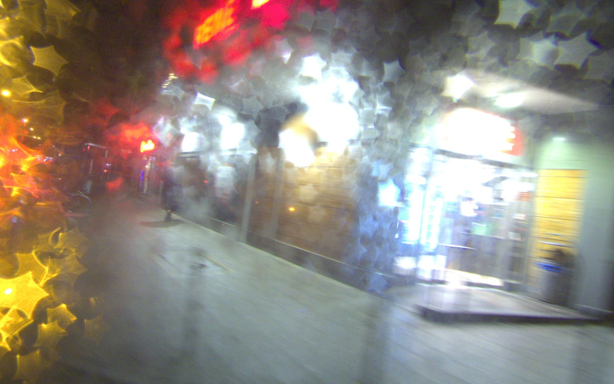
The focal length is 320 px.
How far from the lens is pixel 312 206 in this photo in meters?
6.40

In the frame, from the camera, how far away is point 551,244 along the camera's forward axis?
548 centimetres

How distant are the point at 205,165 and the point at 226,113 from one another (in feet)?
7.62

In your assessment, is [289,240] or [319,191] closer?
[319,191]

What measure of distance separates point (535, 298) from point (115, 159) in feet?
96.7

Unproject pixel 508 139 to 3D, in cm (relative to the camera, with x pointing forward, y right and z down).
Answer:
(579, 367, -108)

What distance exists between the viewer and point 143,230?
327 inches

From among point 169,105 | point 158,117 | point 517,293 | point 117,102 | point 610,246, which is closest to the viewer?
point 610,246

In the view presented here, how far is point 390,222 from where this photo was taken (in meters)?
5.21

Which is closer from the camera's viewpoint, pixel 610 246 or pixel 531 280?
pixel 610 246

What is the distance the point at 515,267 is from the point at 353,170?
3873 millimetres

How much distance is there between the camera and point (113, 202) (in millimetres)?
14270

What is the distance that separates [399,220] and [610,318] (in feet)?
11.8

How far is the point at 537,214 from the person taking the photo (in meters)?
5.97

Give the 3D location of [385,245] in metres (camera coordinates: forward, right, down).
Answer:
(5.20, 1.27, 0.72)

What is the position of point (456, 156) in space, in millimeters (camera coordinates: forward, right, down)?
(5689, 2675, -760)

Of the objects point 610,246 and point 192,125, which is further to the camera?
point 192,125

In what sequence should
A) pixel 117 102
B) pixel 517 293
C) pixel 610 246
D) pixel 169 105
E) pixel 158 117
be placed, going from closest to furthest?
pixel 610 246, pixel 517 293, pixel 169 105, pixel 158 117, pixel 117 102

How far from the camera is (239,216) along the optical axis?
8532 mm

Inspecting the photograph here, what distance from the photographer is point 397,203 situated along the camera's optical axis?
5.22 meters

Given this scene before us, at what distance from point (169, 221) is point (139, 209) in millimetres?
3246

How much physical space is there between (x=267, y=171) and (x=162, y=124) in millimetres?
7778

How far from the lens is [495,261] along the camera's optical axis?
7039 millimetres
